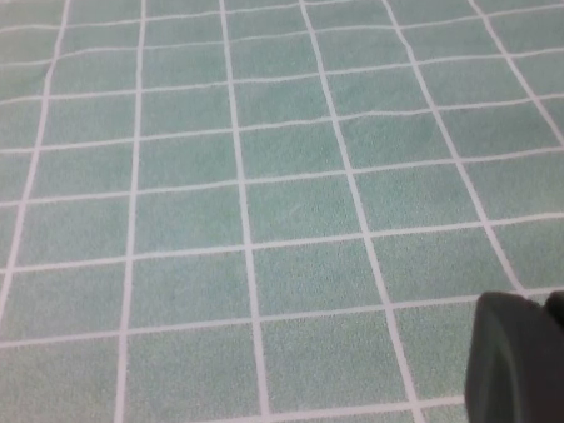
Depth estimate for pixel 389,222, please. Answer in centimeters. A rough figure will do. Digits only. 31
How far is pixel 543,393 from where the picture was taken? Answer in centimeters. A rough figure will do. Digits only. 9
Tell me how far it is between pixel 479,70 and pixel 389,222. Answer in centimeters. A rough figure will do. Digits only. 12
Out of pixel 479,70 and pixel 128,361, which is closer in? pixel 128,361
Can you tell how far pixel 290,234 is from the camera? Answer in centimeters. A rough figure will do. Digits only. 31
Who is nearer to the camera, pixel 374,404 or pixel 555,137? pixel 374,404
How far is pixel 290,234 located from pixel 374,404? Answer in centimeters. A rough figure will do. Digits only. 8
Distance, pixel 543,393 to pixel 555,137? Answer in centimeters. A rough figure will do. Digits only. 28
